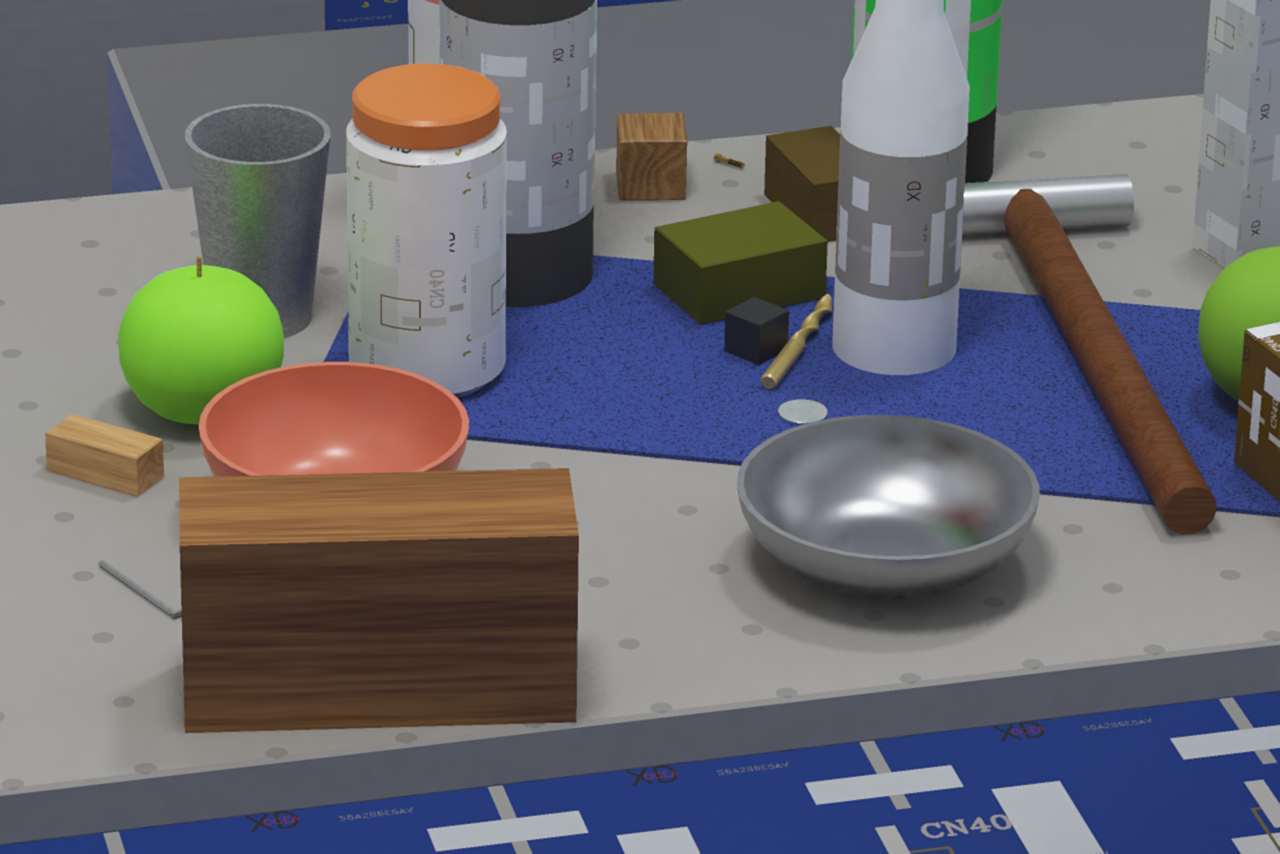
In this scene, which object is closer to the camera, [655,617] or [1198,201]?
[655,617]

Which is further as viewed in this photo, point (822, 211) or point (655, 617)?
point (822, 211)

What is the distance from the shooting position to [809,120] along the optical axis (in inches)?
146.79

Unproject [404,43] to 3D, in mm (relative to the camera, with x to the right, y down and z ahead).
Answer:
(-175, -285, 3838)

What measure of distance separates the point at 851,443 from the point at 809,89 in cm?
144.2

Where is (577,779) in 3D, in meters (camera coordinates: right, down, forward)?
(-0.044, 0.246, 3.605)

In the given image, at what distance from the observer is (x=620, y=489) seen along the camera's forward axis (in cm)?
237.5

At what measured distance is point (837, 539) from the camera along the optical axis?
2329 millimetres

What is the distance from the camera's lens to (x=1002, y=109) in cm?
375.1

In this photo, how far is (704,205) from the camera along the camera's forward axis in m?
2.645

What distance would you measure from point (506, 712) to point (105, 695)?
0.566 ft

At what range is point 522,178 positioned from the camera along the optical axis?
2500 millimetres

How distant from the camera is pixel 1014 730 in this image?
367.3cm

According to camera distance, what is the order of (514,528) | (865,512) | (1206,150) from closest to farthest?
(514,528) → (865,512) → (1206,150)

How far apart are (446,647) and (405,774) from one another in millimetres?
58

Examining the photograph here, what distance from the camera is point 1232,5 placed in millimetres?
2531

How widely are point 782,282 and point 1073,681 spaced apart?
0.357 metres
